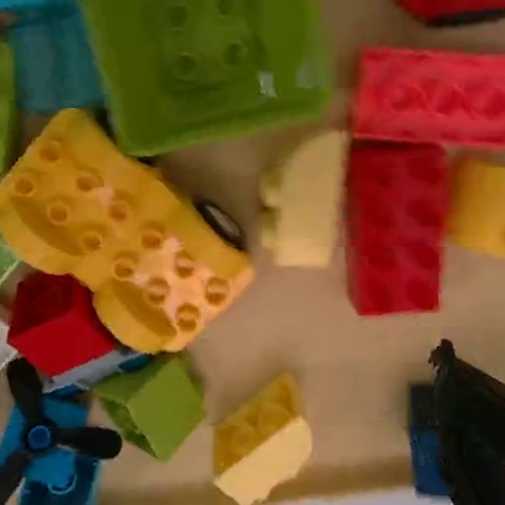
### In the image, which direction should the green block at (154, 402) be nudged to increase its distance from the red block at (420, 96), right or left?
Left.

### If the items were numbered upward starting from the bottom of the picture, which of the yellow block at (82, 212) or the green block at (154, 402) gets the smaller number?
The green block.

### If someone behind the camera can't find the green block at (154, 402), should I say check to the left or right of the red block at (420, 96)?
Left.

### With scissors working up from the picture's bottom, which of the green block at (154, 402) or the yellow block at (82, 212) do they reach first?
The green block.

